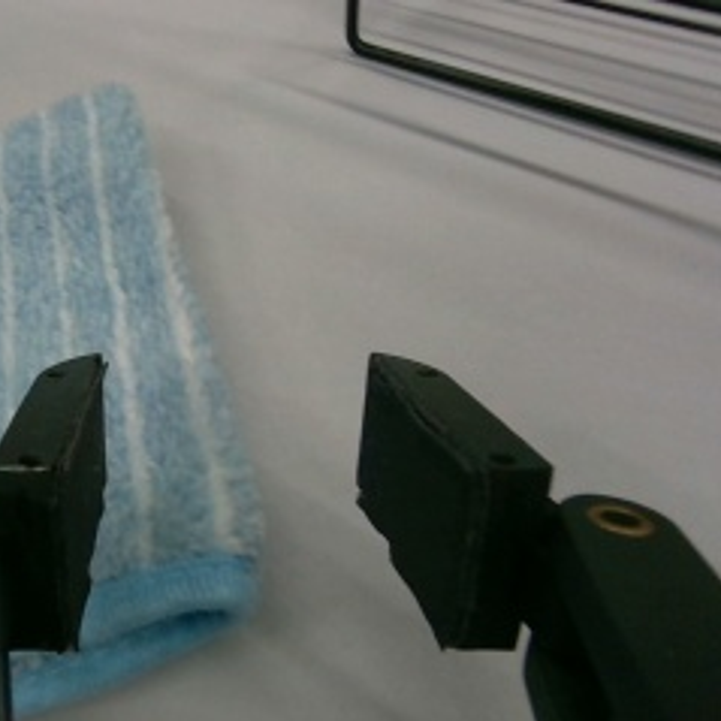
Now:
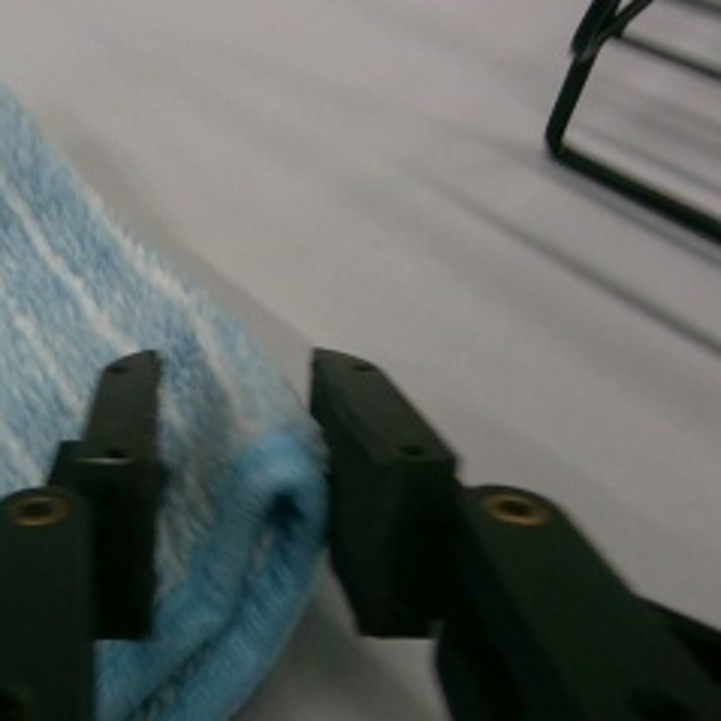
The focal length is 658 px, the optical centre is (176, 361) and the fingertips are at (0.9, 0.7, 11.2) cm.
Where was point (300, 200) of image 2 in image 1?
[183, 103]
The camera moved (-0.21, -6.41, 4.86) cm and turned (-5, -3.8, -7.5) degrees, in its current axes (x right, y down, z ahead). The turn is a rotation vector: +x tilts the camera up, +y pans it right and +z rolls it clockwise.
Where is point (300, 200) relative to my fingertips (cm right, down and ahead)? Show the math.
In image 1: (183, 103)
Lens distortion: small
Without the rotation = (183, 103) rotated by (5, 3.8, 7.5) degrees = (267, 39)
Shift in y = 39 − 200 = -161 px
Pixels from centre = 39 − 361 = -322 px
Depth = (focal length × move down − pixels from centre × move ahead) ÷ shift = (658 × (-6.41) − (-322) × 4.86) ÷ (-161) = (-4217.78 − (-1564.92)) ÷ (-161) = -2652.86 ÷ (-161) = 16.5 cm
Right of the camera = (x − centre x) × depth ÷ focal length = (300 − 176) × 16.5 ÷ 658 = 3.1 cm
Down from the camera = (y − centre y) × depth ÷ focal length = (200 − 361) × 16.5 ÷ 658 = -4.0 cm
Offset = (right, down, depth) − fingertips = (3.1, -4.0, 16.5) − (0.9, 0.7, 11.2) = (2.2, -4.7, 5.3) cm
Between the fingers? no
